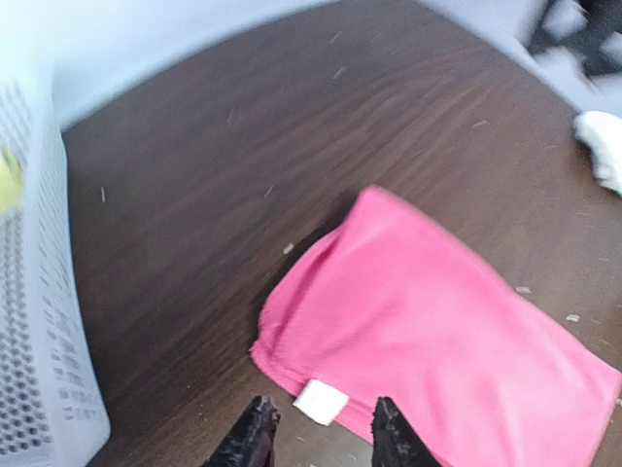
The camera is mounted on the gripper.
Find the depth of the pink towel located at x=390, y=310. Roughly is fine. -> 0.21 m
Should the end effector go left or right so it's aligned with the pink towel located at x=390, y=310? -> Right
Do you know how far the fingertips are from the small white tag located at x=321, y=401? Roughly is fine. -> 0.11 m
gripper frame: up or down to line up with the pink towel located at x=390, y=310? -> Down
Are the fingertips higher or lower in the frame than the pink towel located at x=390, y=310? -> Lower
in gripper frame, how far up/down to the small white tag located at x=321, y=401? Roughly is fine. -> 0.08 m down
